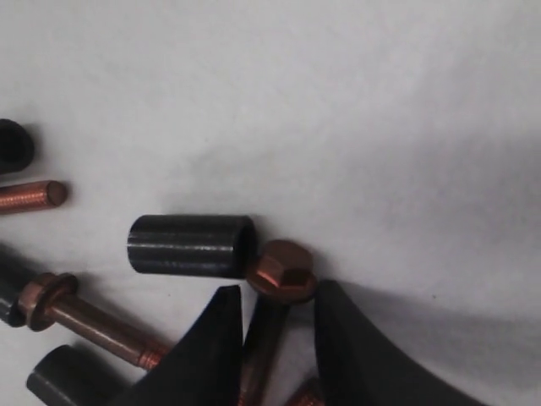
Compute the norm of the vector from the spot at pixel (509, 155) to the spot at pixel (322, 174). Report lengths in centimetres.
4.5 cm
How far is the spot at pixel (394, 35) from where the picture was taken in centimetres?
10.4 cm
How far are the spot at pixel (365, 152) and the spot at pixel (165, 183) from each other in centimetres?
6.2 cm
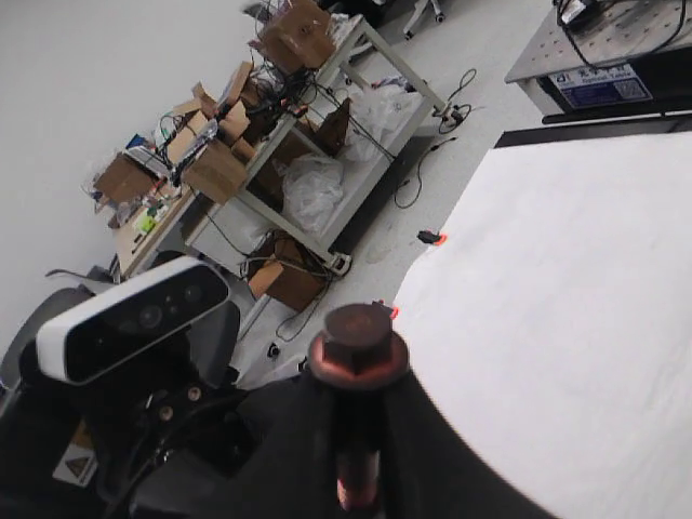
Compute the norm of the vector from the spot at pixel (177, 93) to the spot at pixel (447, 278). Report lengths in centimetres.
322.5 cm
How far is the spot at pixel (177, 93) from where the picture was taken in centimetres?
347.8 cm
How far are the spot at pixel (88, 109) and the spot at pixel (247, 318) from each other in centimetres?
170.8 cm
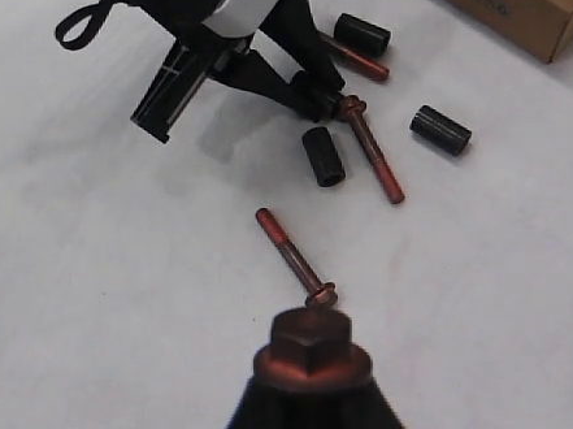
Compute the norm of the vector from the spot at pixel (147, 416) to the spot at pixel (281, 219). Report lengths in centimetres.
13.7 cm
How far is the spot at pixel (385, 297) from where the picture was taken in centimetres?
36.7 cm
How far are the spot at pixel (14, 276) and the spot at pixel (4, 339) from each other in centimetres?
3.9 cm
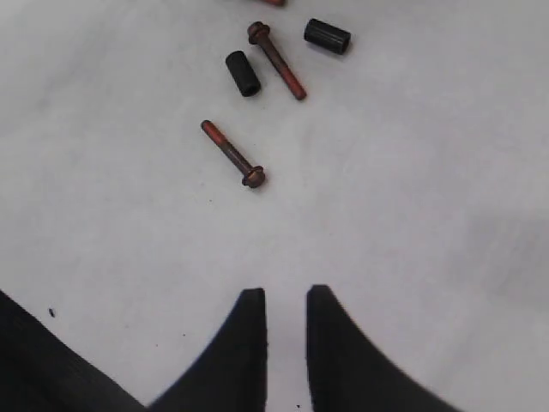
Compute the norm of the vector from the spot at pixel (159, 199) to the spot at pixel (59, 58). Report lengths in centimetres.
17.4 cm
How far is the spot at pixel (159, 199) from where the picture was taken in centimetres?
35.3 cm
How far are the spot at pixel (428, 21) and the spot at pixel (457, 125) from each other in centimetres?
8.7 cm
